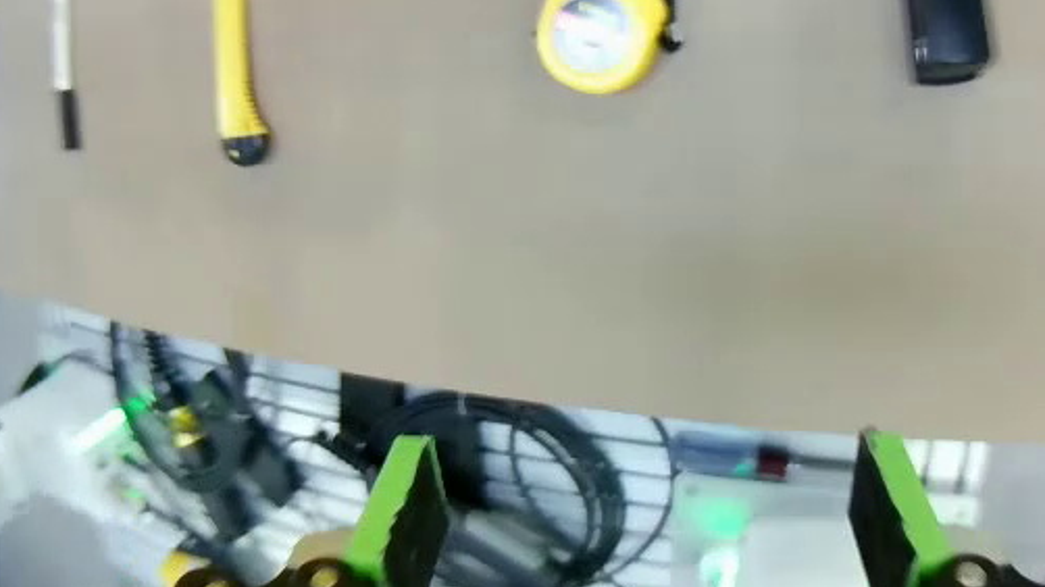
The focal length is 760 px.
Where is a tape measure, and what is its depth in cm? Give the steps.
Pixel: (602, 30)
Edge pixels: (542, 6), (674, 9)
Size in the image = √((674 − 542)² + (9 − 6)²) = 132 px
Actual size ≈ 7.0 cm
Depth = focal length × actual size ÷ size in the image = 760 × 7.0 ÷ 132 = 40.3 cm
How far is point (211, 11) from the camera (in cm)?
48.9
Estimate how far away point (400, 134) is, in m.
0.45
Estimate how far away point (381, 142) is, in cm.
45.8
